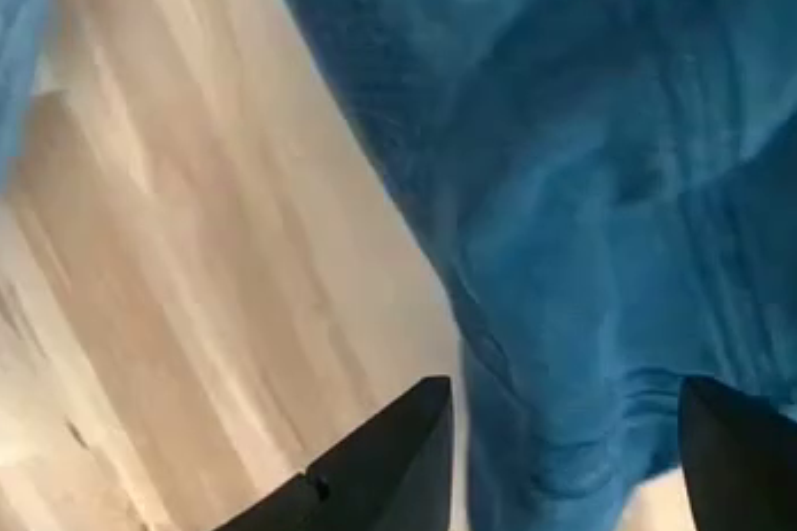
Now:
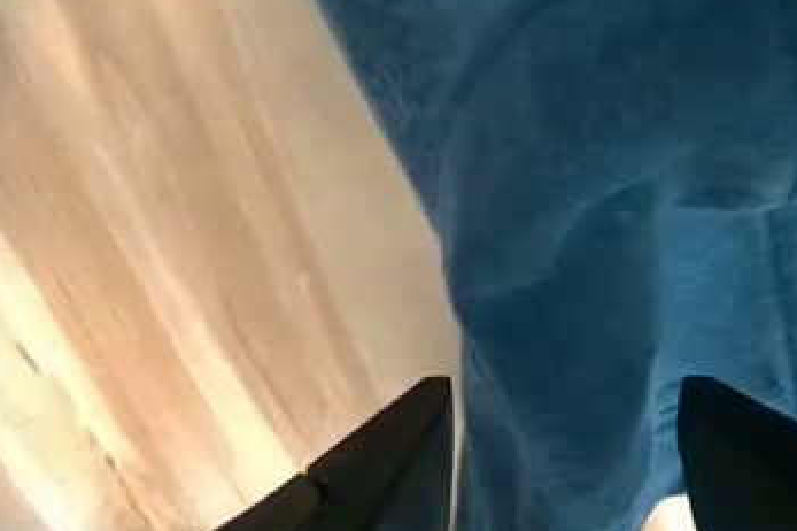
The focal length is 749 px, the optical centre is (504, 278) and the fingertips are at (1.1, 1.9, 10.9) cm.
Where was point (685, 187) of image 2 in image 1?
[620, 184]
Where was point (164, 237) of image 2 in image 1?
[206, 305]
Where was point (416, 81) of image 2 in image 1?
[424, 135]
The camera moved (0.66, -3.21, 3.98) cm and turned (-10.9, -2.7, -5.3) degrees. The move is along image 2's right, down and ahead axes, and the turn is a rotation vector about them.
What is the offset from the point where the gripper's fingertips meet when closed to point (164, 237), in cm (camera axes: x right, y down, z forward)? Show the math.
Same point in image 1: (206, 305)
Lens distortion: small
Without the rotation = (206, 305) rotated by (10.9, 2.7, 5.3) degrees = (248, 136)
Disparity in y = 136 - 237 = -101 px
Pixels from centre = 136 - 278 = -142 px
Depth = (focal length * move down - pixels from centre * move ahead) / disparity = (749 * (-3.21) - (-142) * 3.98) / (-101) = (-2404.29 - (-565.16)) / (-101) = -1839.13 / (-101) = 18.2 cm
Right of the camera = (x - centre x) * depth / focal length = (164 - 504) * 18.2 / 749 = -8.3 cm
Down from the camera = (y - centre y) * depth / focal length = (237 - 278) * 18.2 / 749 = -1.0 cm
From the fingertips = (right, down, depth) - fingertips = (-8.3, -1.0, 18.2) - (1.1, 1.9, 10.9) = (-9.4, -2.9, 7.3) cm
Would closing now pinch that exact spot? no
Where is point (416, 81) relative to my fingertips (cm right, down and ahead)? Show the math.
Same point in image 1: (424, 135)
Lens distortion: small
Without the rotation = (424, 135) rotated by (10.9, 2.7, 5.3) degrees = (477, -25)
Disparity in y = -25 - 81 = -106 px
Pixels from centre = -25 - 278 = -303 px
Depth = (focal length * move down - pixels from centre * move ahead) / disparity = (749 * (-3.21) - (-303) * 3.98) / (-106) = (-2404.29 - (-1205.94)) / (-106) = -1198.35 / (-106) = 11.3 cm
Right of the camera = (x - centre x) * depth / focal length = (416 - 504) * 11.3 / 749 = -1.3 cm
Down from the camera = (y - centre y) * depth / focal length = (81 - 278) * 11.3 / 749 = -3.0 cm
From the fingertips = (right, down, depth) - fingertips = (-1.3, -3.0, 11.3) - (1.1, 1.9, 10.9) = (-2.4, -4.9, 0.4) cm
Would closing now pinch that exact spot? no
